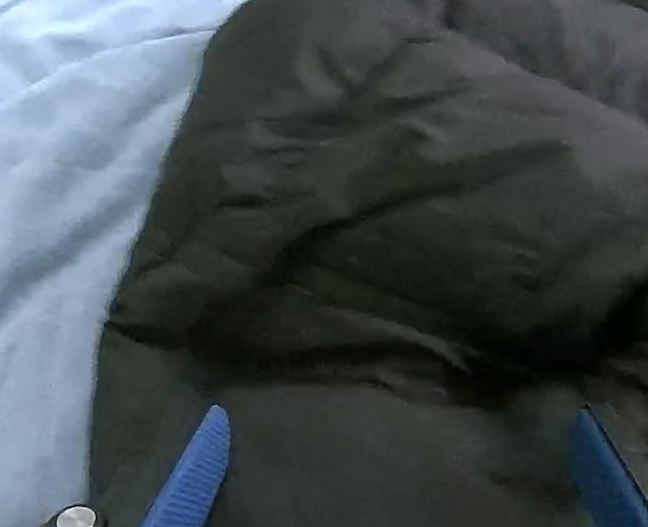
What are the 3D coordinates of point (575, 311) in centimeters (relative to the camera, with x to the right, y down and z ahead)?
(6.6, 1.3, 13.5)

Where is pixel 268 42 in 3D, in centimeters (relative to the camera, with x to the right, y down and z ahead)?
(-2.2, -8.3, 19.7)

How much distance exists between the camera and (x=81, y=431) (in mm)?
191

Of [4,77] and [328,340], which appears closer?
[328,340]

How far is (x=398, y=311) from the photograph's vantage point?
0.15 meters

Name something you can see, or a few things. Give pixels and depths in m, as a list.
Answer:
- black jacket (478, 206): 0.145 m

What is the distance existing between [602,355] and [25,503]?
0.684 ft

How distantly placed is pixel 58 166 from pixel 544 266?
225 mm

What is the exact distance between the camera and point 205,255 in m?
0.16

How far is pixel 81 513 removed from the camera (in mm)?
73

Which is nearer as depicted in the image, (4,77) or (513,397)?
(513,397)

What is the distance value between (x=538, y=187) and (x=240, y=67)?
11.5cm

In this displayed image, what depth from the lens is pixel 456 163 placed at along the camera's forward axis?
0.489 ft

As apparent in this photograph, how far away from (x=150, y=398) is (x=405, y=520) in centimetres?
8.3

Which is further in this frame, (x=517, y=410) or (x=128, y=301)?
(x=128, y=301)

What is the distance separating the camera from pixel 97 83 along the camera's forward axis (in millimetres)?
272

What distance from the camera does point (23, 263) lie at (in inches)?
8.94

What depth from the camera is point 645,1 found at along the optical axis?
9.57 inches
